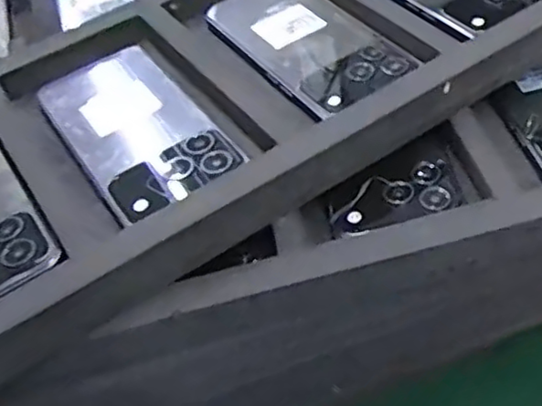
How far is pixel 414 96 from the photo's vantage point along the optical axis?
1.176 feet

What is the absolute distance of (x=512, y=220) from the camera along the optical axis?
32.4 centimetres

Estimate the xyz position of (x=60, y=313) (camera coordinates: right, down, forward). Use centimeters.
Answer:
(-9.5, 5.1, 31.7)

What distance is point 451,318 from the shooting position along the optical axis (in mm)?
402

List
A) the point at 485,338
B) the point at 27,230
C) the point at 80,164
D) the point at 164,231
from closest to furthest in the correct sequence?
the point at 164,231, the point at 27,230, the point at 80,164, the point at 485,338

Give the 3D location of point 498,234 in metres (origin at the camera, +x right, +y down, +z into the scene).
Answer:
(0.116, 0.016, 0.326)

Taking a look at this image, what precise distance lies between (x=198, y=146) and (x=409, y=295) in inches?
5.68

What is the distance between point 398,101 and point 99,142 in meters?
0.18

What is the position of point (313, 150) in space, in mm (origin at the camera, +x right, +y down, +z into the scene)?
(23, -28, 343)

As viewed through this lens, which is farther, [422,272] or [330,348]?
[330,348]

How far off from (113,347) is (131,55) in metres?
0.23

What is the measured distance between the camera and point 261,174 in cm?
33.8

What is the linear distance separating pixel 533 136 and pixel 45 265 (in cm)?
27.1

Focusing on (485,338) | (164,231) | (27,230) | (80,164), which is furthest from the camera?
(485,338)

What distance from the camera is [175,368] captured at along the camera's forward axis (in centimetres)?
36.3

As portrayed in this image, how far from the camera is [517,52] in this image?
383 mm

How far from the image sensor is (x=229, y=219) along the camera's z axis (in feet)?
1.11

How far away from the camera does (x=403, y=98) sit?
0.36 metres

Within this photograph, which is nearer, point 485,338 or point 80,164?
point 80,164

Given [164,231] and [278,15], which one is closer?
[164,231]

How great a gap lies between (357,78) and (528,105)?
0.11 meters

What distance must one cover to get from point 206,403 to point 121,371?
0.234 feet

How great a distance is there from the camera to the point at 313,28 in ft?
1.43
